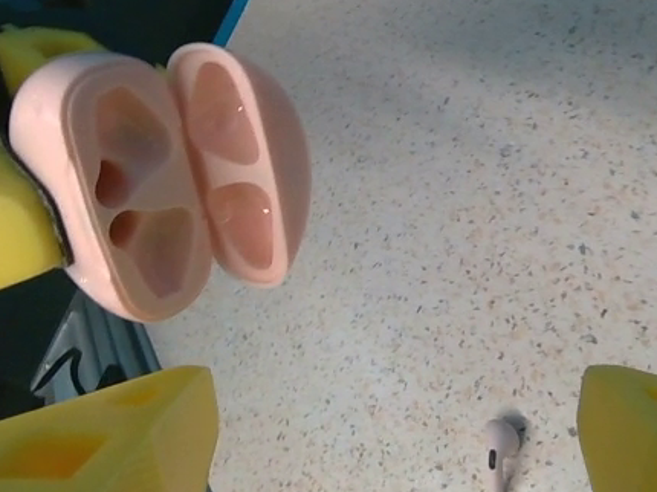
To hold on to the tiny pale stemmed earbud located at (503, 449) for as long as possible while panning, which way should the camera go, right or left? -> right
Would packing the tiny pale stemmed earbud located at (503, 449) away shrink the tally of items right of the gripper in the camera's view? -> yes
